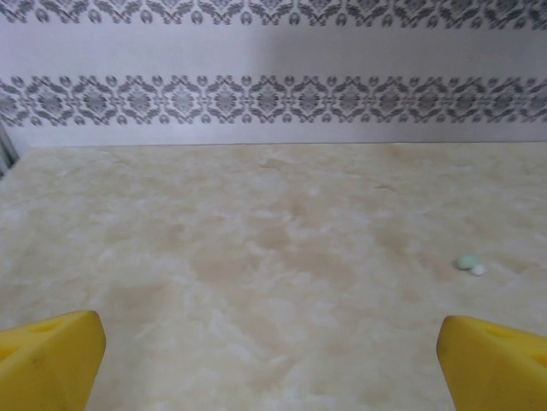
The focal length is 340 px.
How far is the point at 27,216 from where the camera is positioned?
0.392 metres

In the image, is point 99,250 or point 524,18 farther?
point 524,18

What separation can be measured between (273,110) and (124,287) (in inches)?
12.33

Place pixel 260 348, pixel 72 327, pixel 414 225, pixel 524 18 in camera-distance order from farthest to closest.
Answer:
pixel 524 18 → pixel 414 225 → pixel 260 348 → pixel 72 327

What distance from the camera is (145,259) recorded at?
1.143ft

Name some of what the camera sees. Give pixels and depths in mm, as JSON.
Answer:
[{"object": "mint earbud", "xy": [467, 262], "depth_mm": 342}]

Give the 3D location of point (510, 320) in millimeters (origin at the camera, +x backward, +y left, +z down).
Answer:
(-305, -223, 103)

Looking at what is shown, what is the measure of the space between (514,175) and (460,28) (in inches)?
8.61

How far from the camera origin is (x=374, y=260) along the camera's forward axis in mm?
355

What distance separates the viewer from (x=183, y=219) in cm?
39.4

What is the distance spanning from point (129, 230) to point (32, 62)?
10.34 inches

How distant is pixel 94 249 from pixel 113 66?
24.5 cm

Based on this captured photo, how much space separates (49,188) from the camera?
43.0 cm

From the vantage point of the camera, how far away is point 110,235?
373mm

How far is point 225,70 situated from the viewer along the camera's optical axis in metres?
0.452

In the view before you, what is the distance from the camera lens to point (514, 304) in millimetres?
318

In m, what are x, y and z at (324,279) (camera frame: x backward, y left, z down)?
(-0.335, -0.056, 0.071)
